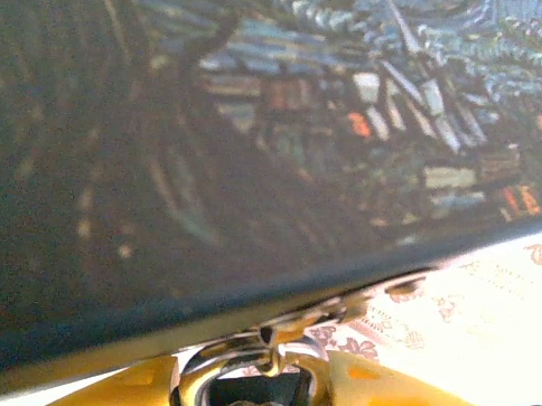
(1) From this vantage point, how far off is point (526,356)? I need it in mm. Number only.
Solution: 608
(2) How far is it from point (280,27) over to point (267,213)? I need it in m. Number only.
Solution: 0.030
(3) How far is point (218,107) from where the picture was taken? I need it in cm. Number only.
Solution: 5.9
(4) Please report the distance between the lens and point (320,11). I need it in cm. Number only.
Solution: 7.1
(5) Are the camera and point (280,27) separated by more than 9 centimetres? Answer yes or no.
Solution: no
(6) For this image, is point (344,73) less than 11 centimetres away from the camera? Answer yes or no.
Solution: yes
